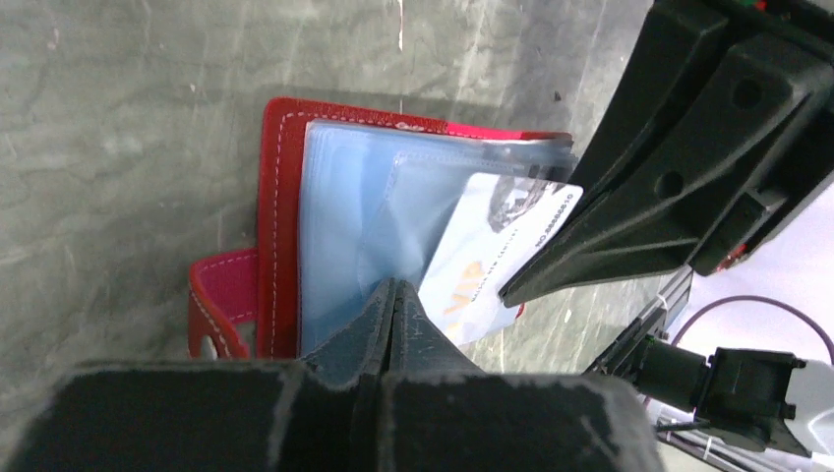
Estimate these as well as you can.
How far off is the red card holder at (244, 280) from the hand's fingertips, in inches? 2.1 in
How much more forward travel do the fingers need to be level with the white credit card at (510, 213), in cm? 2.0 cm
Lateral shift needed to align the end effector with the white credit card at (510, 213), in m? 0.039 m to the right
